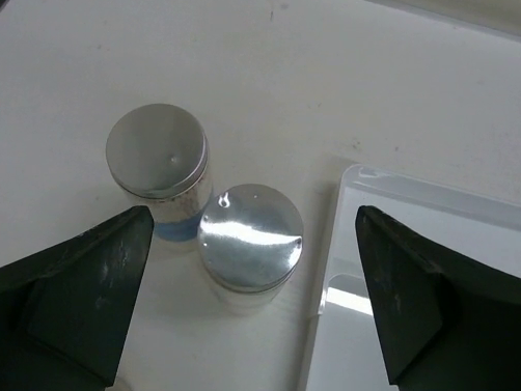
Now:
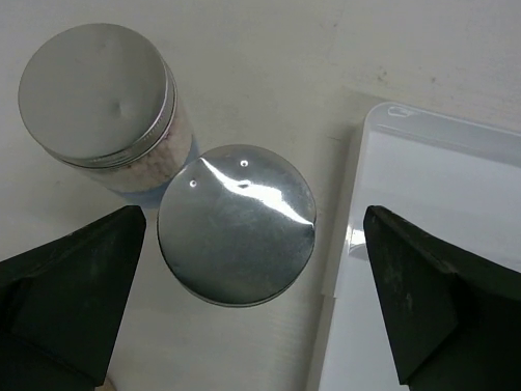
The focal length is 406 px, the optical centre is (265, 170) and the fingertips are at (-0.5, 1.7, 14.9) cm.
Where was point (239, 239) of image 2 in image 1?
[252, 244]
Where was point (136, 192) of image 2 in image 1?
[171, 222]
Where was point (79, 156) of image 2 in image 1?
[141, 187]
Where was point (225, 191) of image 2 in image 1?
[243, 212]
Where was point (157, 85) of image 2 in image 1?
[197, 146]
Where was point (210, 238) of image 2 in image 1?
[232, 243]
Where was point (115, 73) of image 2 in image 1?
[170, 137]
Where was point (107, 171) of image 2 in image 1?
[157, 202]
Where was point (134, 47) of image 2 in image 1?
[184, 120]
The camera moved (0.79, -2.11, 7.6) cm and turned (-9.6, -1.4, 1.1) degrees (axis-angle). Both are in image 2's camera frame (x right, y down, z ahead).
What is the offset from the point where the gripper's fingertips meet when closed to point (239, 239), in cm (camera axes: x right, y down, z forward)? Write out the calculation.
Same point in image 1: (252, 244)
Lens distortion: small
Corrected for the turn = (252, 244) rotated by (9.6, 1.4, -1.1) degrees = (263, 175)
Parallax in y = 175 − 239 = -64 px
Pixels from centre = 175 − 170 = 5 px
Depth = (focal length × move down − pixels from centre × move ahead) / parallax = (406 × (-2.11) − 5 × 7.6) / (-64) = (-856.66 − 38) / (-64) = -894.66 / (-64) = 14.0 cm
Right of the camera = (x − centre x) × depth / focal length = (239 − 265) × 14.0 / 406 = -0.9 cm
Down from the camera = (y − centre y) × depth / focal length = (239 − 170) × 14.0 / 406 = 2.4 cm
From the fingertips = (right, down, depth) − fingertips = (-0.9, 2.4, 14.0) − (-0.5, 1.7, 14.9) = (-0.4, 0.7, -0.9) cm
Between the fingers? yes
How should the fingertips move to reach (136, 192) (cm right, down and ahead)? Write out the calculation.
Same point in image 1: (171, 222)
Lens distortion: small
Corrected for the turn = (171, 222) rotated by (9.6, 1.4, -1.1) degrees = (182, 155)
Parallax in x = 182 − 136 = 46 px
Pixels from centre = 182 − 265 = -83 px
Depth = (focal length × move right − pixels from centre × move ahead) / parallax = (406 × 0.79 − (-83) × 7.6) / 46 = (320.74 − (-630.8)) / 46 = 951.54 / 46 = 20.7 cm
Right of the camera = (x − centre x) × depth / focal length = (136 − 265) × 20.7 / 406 = -6.6 cm
Down from the camera = (y − centre y) × depth / focal length = (192 − 170) × 20.7 / 406 = 1.1 cm
From the fingertips = (right, down, depth) − fingertips = (-6.6, 1.1, 20.7) − (-0.5, 1.7, 14.9) = (-6.1, -0.6, 5.8) cm
Between the fingers? no
